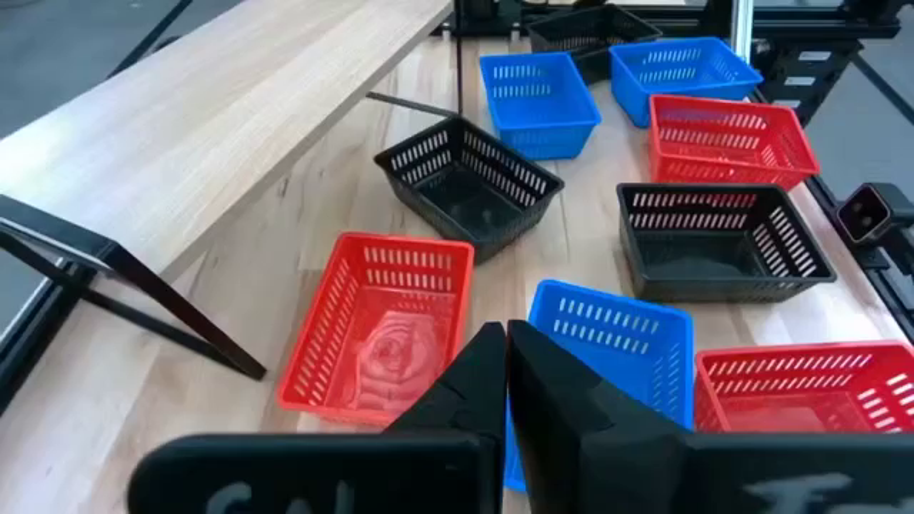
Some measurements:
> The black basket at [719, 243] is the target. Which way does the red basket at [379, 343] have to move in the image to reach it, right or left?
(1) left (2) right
2
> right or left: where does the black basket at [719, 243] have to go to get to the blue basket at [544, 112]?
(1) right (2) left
2
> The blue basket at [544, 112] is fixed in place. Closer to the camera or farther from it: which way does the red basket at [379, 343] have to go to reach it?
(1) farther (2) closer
1
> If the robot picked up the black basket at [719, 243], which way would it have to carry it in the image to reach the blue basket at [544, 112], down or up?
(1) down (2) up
2
